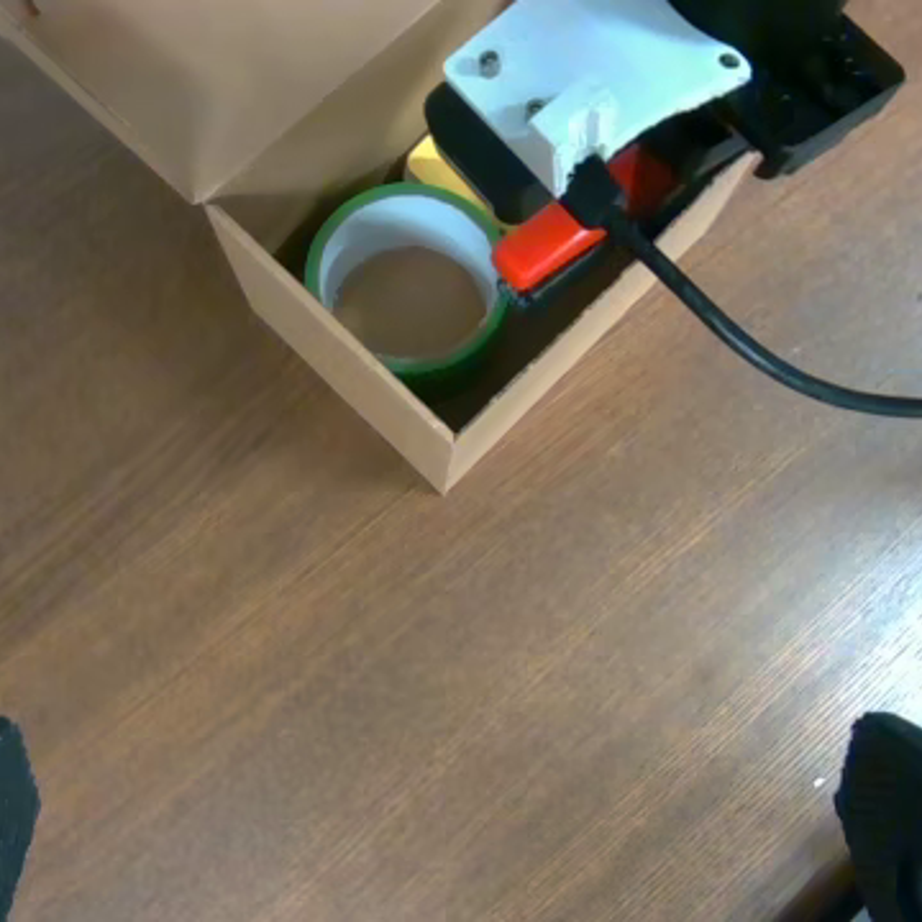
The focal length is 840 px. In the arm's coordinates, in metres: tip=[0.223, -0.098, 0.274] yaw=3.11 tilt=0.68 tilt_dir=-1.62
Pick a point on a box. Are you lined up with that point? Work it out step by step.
Box: pixel (259, 93)
Going straight down, the gripper lands at: (435, 680)
Error right in the image ≈ -0.072 m
Error up in the image ≈ 0.226 m
Image right, in the arm's axes = (cos(yaw), sin(yaw)) = (cos(3.11), sin(3.11)) = (-1.000, 0.032)
Image up, in the arm's axes = (-sin(yaw), cos(yaw)) = (-0.032, -1.000)
Move = error right × image right + error up × image up = -0.072 × (-1.000, 0.032) + 0.226 × (-0.032, -1.000) = (0.065, -0.228) m
New position = tip + move = (0.223, -0.098) + (0.065, -0.228) = (0.288, -0.326) m
Distance to move = √(0.065² + (-0.228)²) = 0.237 m
Lined up (within 0.02 m)? 0.237 ≥ 0.02, so no
